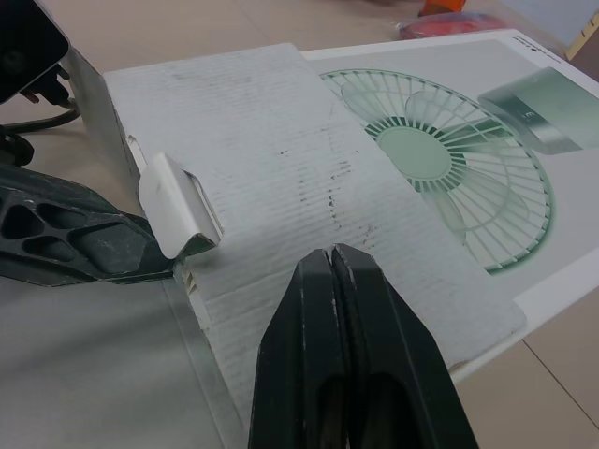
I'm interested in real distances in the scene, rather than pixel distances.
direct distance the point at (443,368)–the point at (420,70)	16.3 cm
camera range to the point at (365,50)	18.2 cm
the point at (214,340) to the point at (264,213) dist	4.0 cm
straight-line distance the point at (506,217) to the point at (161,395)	15.4 cm
